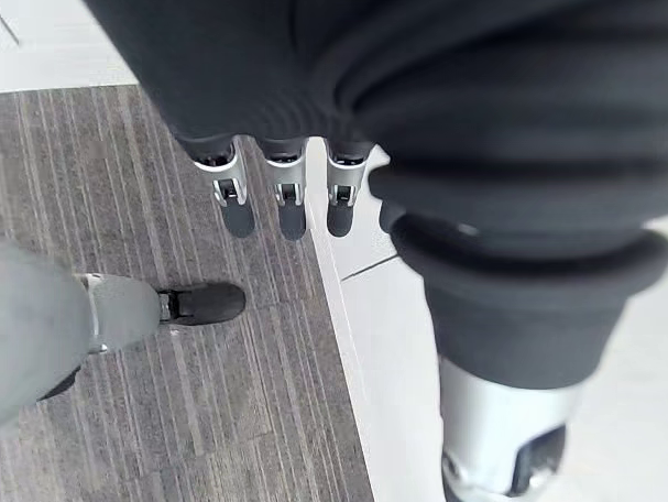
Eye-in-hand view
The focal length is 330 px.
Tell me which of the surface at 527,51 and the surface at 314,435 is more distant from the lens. The surface at 314,435.
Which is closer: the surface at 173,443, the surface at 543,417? The surface at 543,417.
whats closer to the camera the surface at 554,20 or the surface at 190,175 The surface at 554,20.
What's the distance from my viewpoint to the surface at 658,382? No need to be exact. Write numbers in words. Fifteen centimetres.
